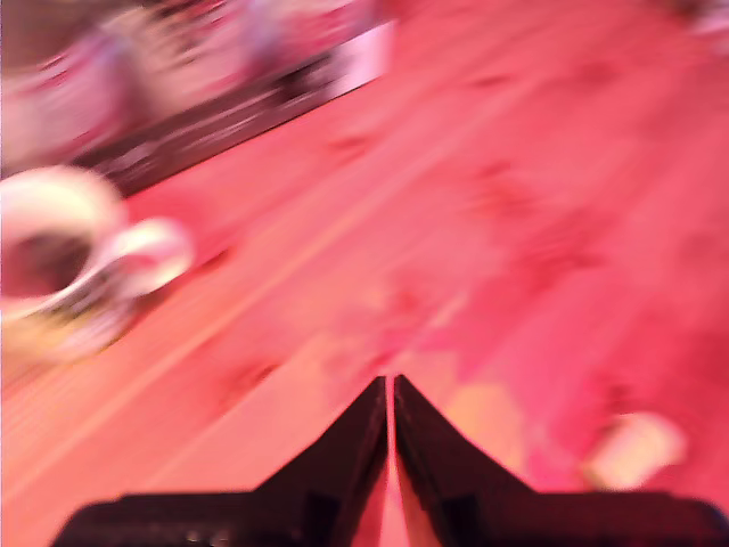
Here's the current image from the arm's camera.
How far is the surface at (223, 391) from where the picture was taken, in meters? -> about 0.316 m
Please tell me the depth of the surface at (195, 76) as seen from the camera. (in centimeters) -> about 33.7 cm
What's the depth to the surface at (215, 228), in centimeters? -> about 37.1 cm
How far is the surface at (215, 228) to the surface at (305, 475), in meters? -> about 0.313 m
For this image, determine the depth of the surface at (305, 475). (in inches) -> about 3.2 in
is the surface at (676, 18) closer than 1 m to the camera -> yes
